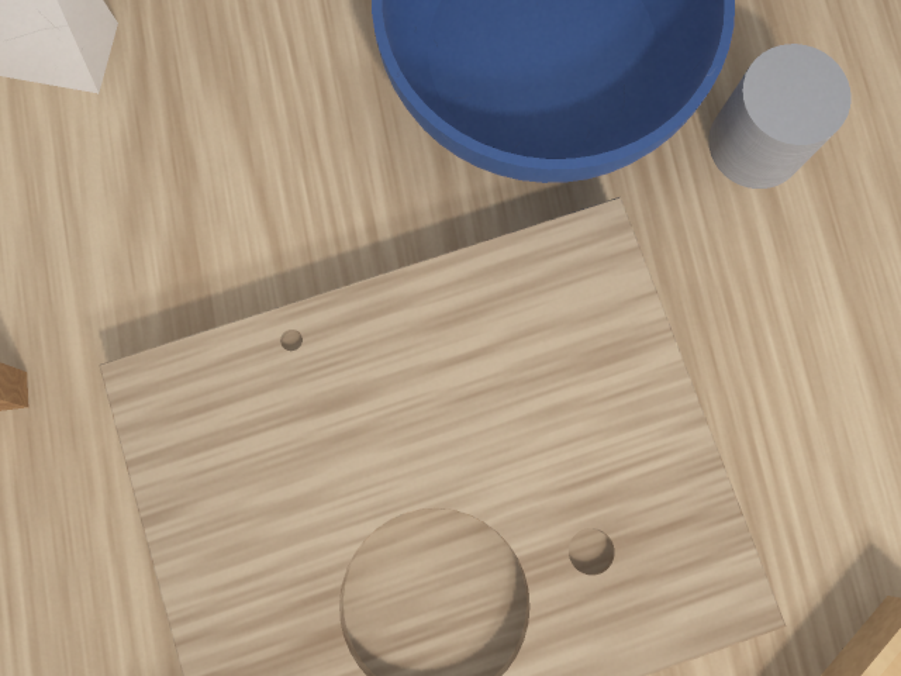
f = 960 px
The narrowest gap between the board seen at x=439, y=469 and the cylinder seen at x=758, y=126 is 0.04 meters.
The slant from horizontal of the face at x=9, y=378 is 90 degrees.
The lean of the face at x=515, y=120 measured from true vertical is 90 degrees.
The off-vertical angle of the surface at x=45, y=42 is 13 degrees.
